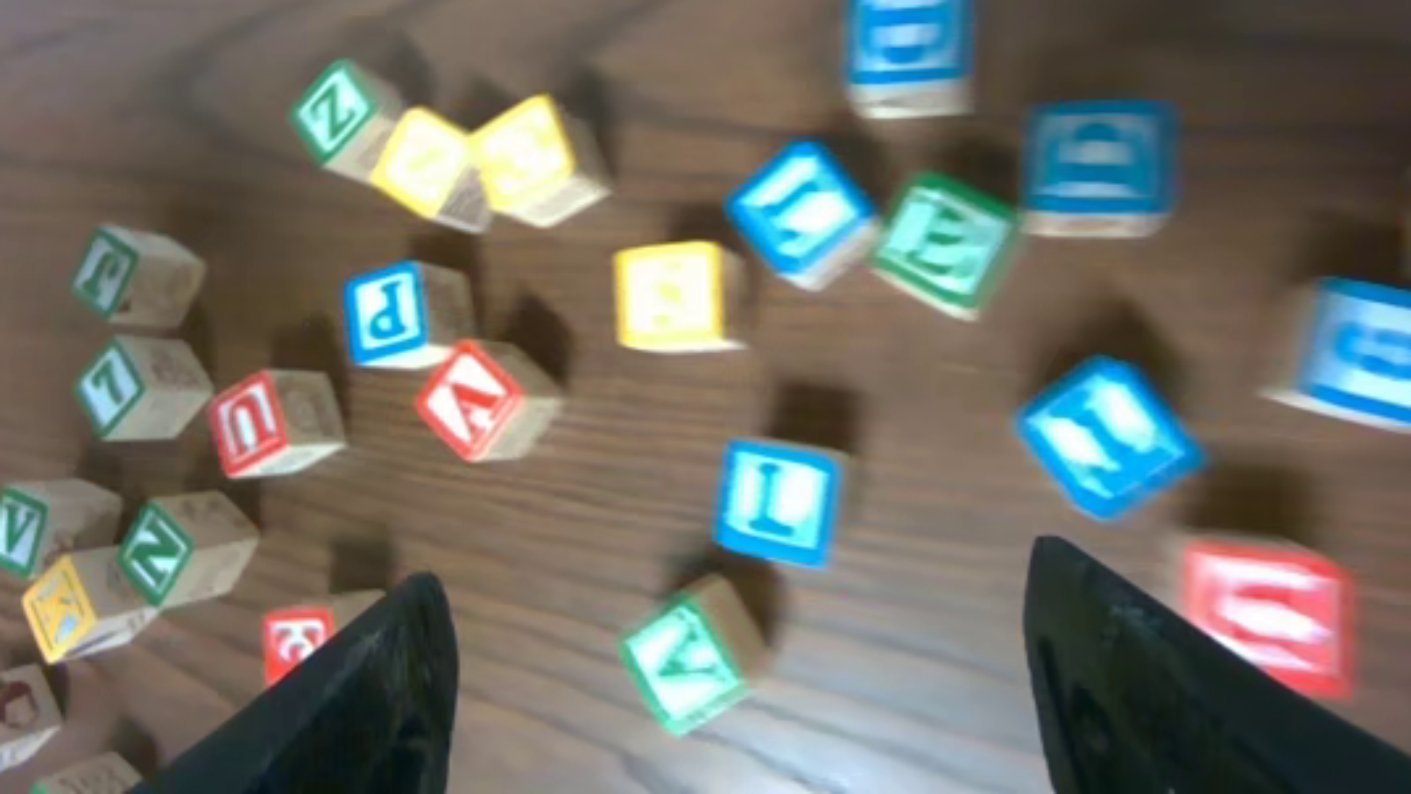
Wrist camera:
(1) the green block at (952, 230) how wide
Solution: 1.3 inches
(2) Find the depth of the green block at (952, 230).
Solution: 9.1 inches
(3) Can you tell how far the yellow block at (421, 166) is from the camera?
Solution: 11.3 inches
